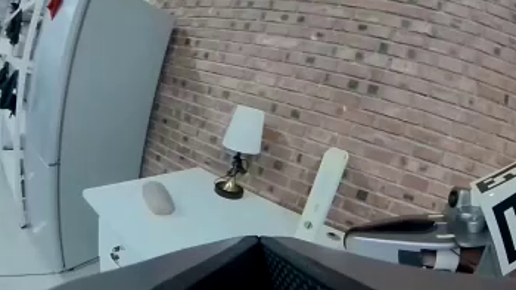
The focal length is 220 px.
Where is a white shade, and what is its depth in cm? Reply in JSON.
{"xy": [245, 130], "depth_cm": 86.2}
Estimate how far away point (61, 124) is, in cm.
75.6
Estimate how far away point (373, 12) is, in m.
0.818
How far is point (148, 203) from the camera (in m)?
0.647
